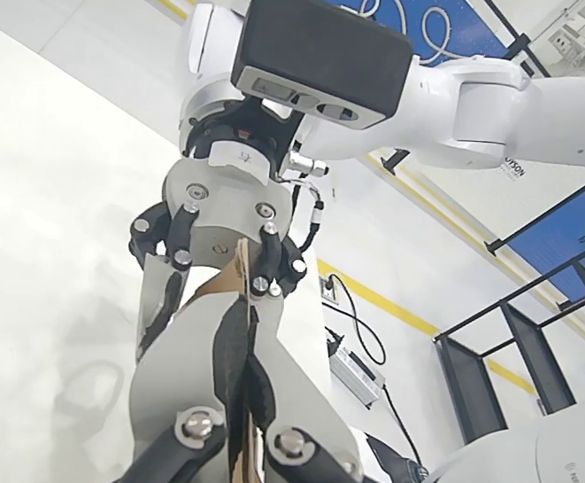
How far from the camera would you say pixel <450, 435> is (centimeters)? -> Around 181.1 centimeters.
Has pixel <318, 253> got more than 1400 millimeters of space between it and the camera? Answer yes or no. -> Yes
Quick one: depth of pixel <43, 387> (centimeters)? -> Estimated at 30.4 centimeters.
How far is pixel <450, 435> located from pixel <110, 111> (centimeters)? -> Approximately 185.2 centimeters.
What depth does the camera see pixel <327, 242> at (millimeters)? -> The camera is 2219 millimeters from pixel <327, 242>.
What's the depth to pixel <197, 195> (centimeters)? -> 23.2 centimeters.
